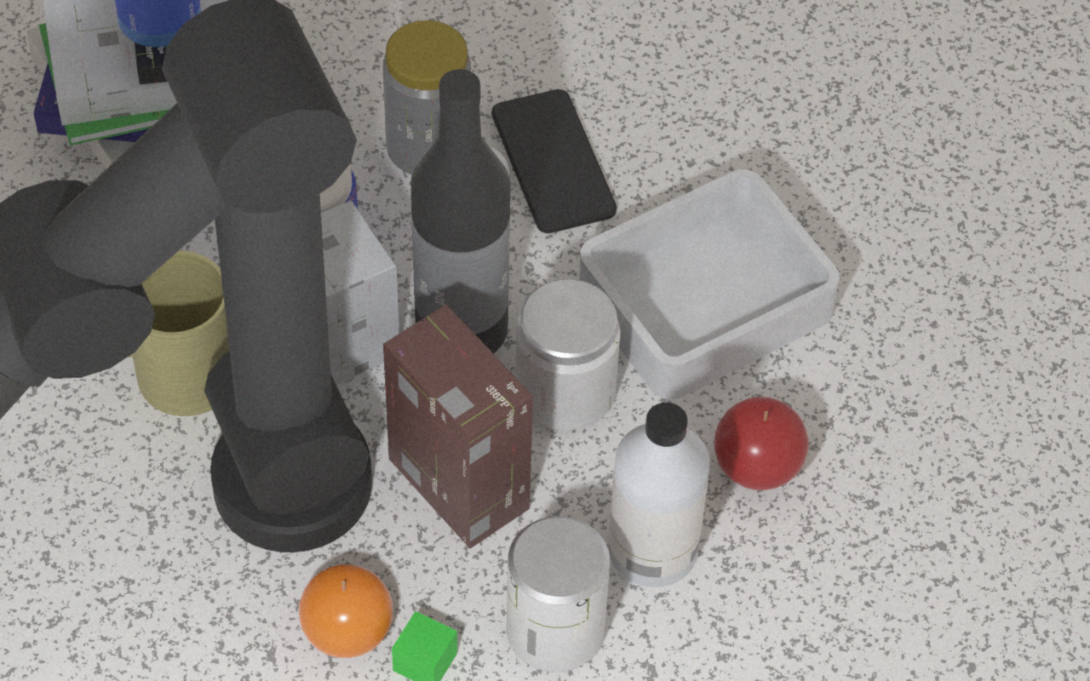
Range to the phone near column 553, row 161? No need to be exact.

2.2 m or so.

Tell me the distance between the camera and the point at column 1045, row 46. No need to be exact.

It's about 2.3 m away.

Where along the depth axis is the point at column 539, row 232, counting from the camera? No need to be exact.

Its depth is about 2.2 m.

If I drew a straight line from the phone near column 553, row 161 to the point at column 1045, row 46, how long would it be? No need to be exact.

approx 0.5 m

